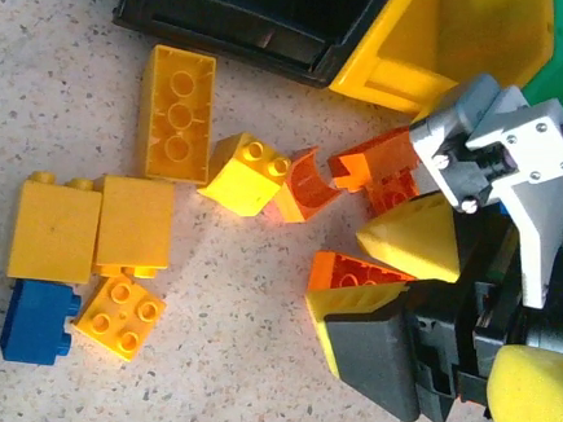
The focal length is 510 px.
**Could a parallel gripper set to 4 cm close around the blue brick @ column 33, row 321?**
Yes.

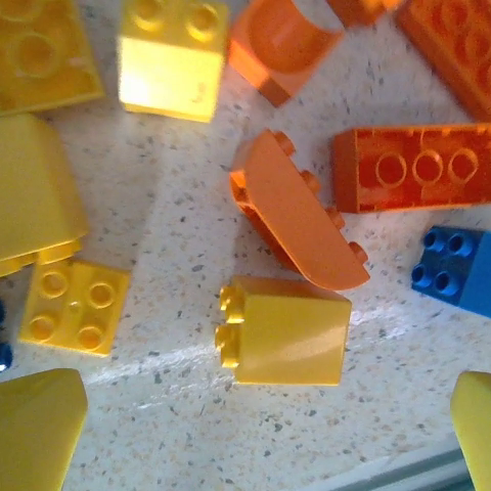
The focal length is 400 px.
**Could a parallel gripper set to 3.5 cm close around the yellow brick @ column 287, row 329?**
No.

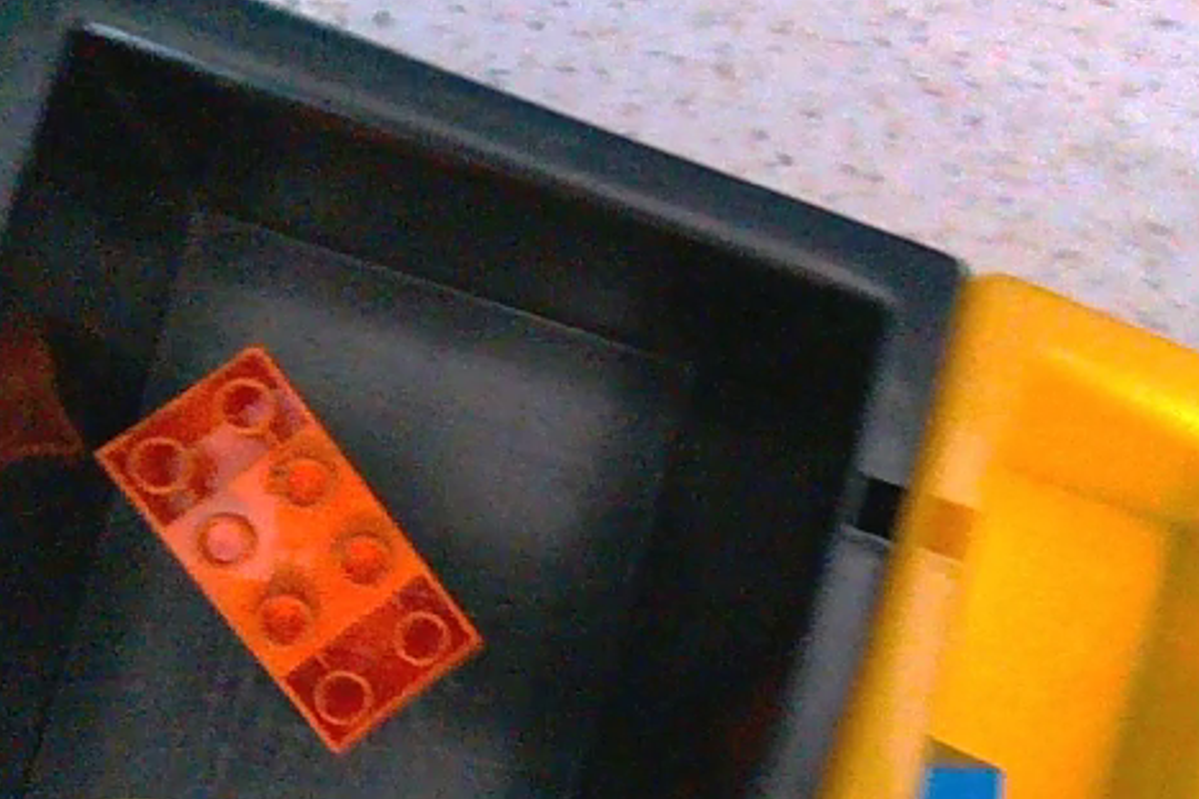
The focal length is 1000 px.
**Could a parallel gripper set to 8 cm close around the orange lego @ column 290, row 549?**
Yes.

